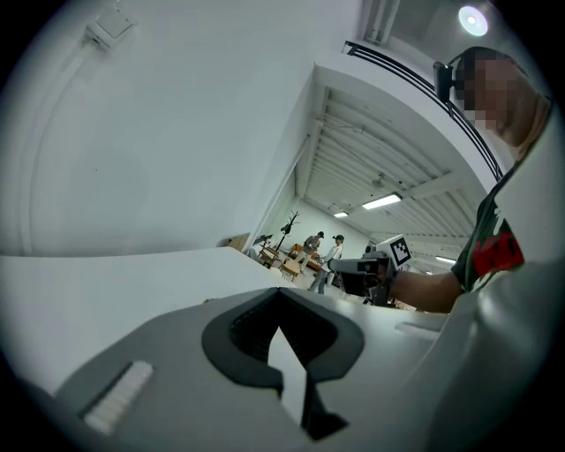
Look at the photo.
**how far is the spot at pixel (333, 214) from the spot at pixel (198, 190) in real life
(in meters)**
4.28

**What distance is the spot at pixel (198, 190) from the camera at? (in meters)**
0.54

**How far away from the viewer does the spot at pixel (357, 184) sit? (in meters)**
2.81

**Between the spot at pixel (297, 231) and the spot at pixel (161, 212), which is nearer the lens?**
spot at pixel (161, 212)

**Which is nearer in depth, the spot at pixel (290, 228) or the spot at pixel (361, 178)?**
spot at pixel (361, 178)

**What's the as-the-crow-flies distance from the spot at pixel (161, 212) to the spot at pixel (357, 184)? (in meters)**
3.39

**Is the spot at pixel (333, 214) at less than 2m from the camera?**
no

